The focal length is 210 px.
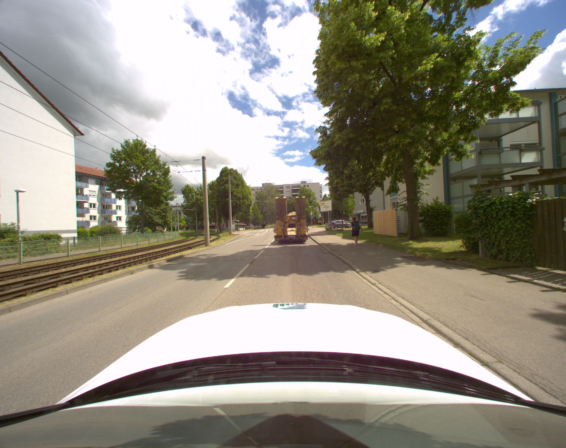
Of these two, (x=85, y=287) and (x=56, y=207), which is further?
(x=56, y=207)

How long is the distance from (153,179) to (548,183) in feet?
124

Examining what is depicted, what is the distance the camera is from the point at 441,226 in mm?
12553

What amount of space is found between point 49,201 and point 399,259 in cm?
2888

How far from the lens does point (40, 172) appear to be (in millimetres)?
18987

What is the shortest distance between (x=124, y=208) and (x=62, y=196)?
128ft

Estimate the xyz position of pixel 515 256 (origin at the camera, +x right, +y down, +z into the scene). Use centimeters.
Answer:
(606, 88, 562)

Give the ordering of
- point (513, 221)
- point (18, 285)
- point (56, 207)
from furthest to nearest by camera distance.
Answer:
1. point (56, 207)
2. point (18, 285)
3. point (513, 221)

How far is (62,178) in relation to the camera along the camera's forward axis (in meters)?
20.8

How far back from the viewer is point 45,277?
291 inches

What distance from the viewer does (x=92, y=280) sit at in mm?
6603

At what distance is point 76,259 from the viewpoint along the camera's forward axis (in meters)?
12.9

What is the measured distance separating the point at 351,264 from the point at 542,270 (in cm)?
452

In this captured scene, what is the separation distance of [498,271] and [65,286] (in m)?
11.6

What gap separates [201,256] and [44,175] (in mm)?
20624

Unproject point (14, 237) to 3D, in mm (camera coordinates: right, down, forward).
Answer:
(-16669, 861, 12941)

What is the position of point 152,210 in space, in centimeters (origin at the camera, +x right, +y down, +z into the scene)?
(-2411, -210, 3811)

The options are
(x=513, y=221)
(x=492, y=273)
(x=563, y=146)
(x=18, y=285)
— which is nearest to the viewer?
(x=492, y=273)

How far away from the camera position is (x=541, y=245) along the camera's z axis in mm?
5176

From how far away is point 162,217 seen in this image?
39085 mm

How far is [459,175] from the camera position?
14486 millimetres

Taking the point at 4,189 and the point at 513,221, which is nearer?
the point at 513,221

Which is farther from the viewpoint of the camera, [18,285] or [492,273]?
[18,285]
